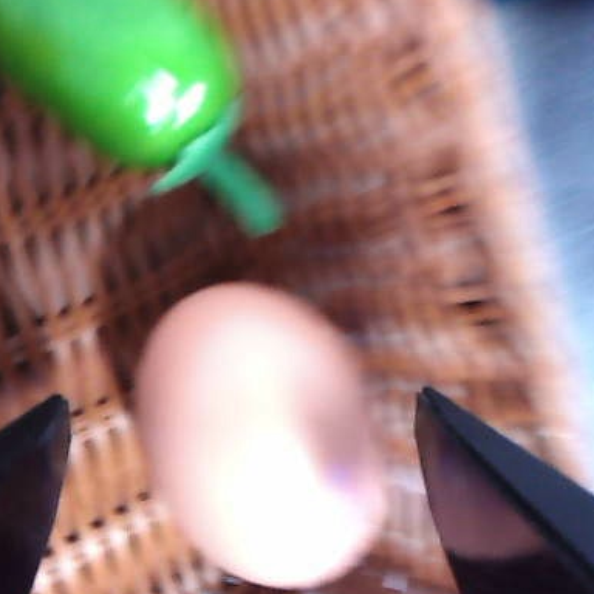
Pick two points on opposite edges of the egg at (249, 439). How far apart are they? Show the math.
Physical size ~ 4.1 cm
Endpoints: (148, 463), (372, 412)
Size in pixels = sqrt((372 - 148)**2 + (463 - 412)**2) = 230 px
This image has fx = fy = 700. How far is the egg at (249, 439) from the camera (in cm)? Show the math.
Distance from the camera = focal length * physical size / size in pixels = 700 * 4.1 / 230 = 12.5 cm
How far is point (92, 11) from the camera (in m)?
0.107
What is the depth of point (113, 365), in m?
0.145
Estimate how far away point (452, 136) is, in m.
0.121
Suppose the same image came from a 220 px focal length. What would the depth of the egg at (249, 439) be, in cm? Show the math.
Distance from the camera = focal length * physical size / size in pixels = 220 * 4.1 / 230 = 3.9 cm
